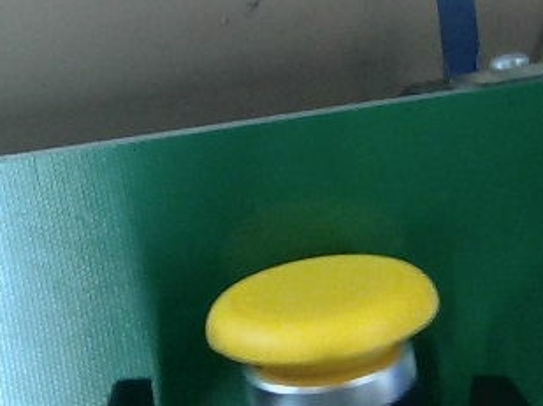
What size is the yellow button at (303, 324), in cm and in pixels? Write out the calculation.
Physical size ≈ 4.2 cm
Opposite edges: (210, 343), (437, 298)
Size in the image = sqrt((437 - 210)^2 + (343 - 298)^2) = 231 px
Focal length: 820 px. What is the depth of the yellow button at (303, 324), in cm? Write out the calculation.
Depth = focal length * physical size / size in the image = 820 * 4.2 / 231 = 14.9 cm
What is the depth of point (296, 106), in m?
0.23
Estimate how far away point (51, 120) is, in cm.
23.4
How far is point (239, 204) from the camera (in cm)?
16.2
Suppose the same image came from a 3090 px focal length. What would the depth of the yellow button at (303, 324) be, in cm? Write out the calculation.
Depth = focal length * physical size / size in the image = 3090 * 4.2 / 231 = 56.2 cm
